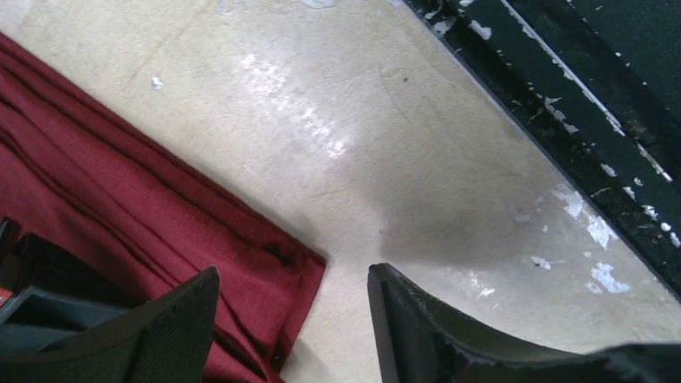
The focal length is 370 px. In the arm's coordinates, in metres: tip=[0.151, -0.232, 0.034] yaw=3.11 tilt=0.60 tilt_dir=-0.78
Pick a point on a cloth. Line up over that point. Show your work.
Cloth: at (55, 166)
Spot straight below the gripper: (326, 245)
Gap right in the image: about -0.164 m
Gap up in the image: about 0.017 m
Image right, in the arm's axes = (cos(yaw), sin(yaw)) = (cos(3.11), sin(3.11)) = (-1.000, 0.032)
Image up, in the arm's axes = (-sin(yaw), cos(yaw)) = (-0.032, -1.000)
Move = gap right * image right + gap up * image up = -0.164 * (-1.000, 0.032) + 0.017 * (-0.032, -1.000) = (0.163, -0.022) m
Target = tip + move = (0.151, -0.232) + (0.163, -0.022) = (0.314, -0.254) m
Distance to move = sqrt(0.163^2 + (-0.022)^2) = 0.164 m
Lined up to begin with (within 0.02 m)? 0.164 >= 0.02, so no
